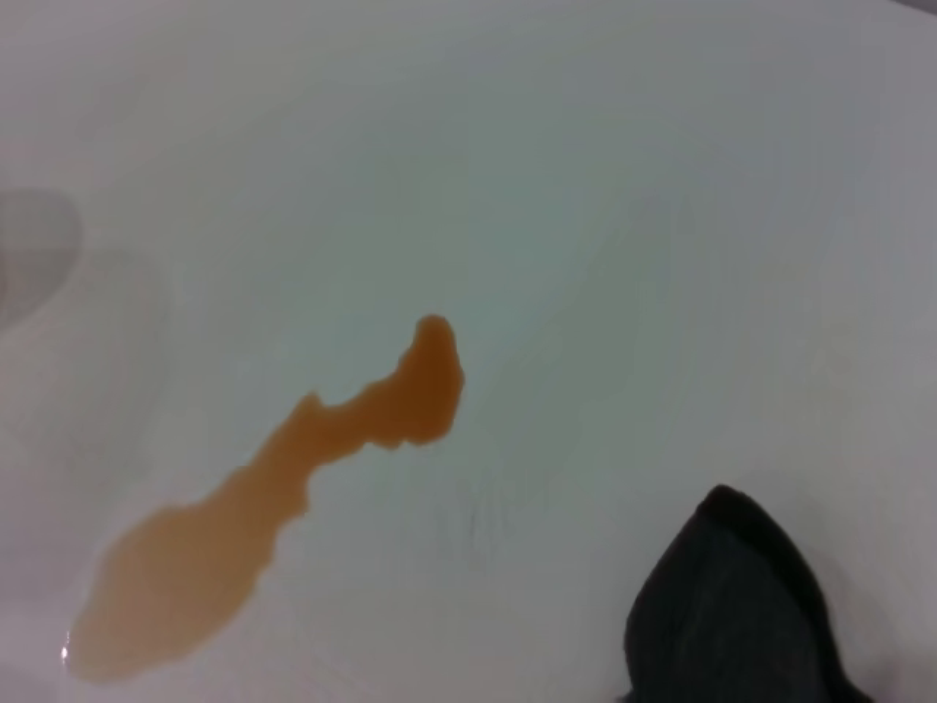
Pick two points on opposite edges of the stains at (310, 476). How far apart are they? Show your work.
Real size ≈ 15.1 cm
Opposite edges: (68, 662), (459, 362)
Apparent size = √((459 - 68)² + (662 - 362)²) = 493 px
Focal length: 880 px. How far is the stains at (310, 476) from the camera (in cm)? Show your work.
Distance from the camera = focal length · real size / apparent size = 880 · 15.1 / 493 = 27.0 cm
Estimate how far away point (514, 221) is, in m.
0.33
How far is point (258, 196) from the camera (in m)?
0.36
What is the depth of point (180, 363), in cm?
32.3
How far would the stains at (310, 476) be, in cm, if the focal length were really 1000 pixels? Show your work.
Distance from the camera = focal length · real size / apparent size = 1000 · 15.1 / 493 = 30.6 cm
